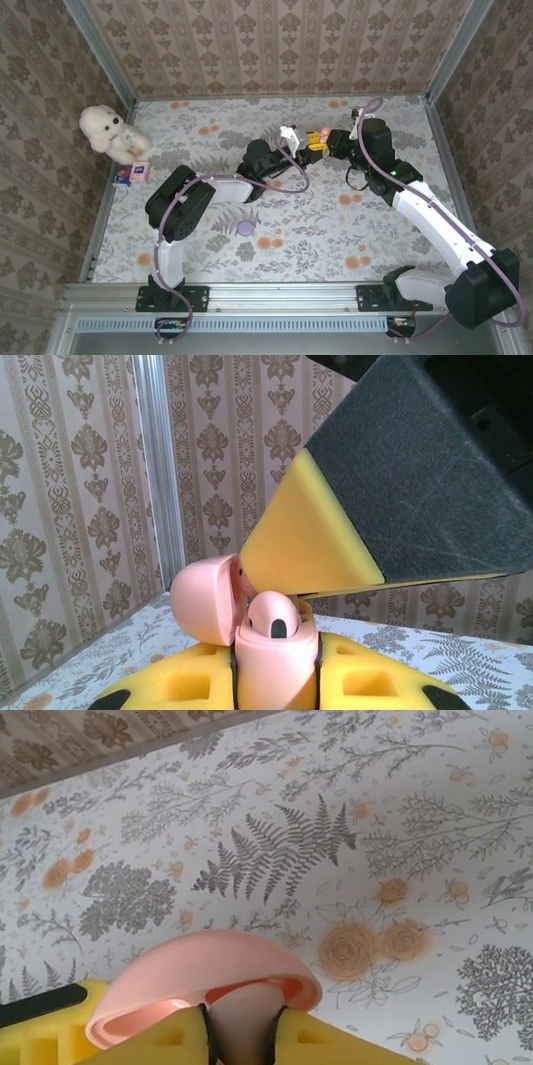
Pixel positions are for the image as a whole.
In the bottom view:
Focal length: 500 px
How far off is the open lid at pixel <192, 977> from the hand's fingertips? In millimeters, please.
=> 15 millimeters.
